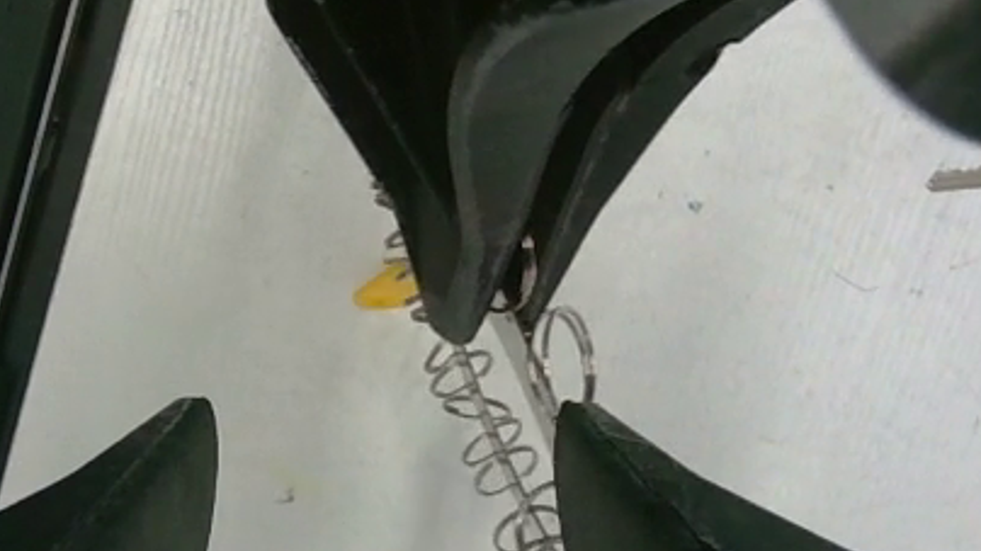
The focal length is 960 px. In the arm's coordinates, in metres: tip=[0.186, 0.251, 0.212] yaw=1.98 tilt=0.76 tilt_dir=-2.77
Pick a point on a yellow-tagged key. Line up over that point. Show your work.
Yellow-tagged key: pixel (392, 287)
Where the gripper would land: (369, 289)
Error right in the picture ≈ 0.008 m
Error up in the picture ≈ 0.001 m
Picture right, in the arm's axes = (cos(yaw), sin(yaw)) = (cos(1.98), sin(1.98)) = (-0.398, 0.917)
Picture up, in the arm's axes = (-sin(yaw), cos(yaw)) = (-0.917, -0.398)
Move = error right · picture right + error up · picture up = 0.008 · (-0.398, 0.917) + 0.001 · (-0.917, -0.398) = (-0.004, 0.007) m
Target = tip + move = (0.186, 0.251) + (-0.004, 0.007) = (0.182, 0.258) m
Distance to move = √((-0.004)² + 0.007²) = 0.008 m
Lined up before the move (within 0.02 m)? 0.008 < 0.02, so yes
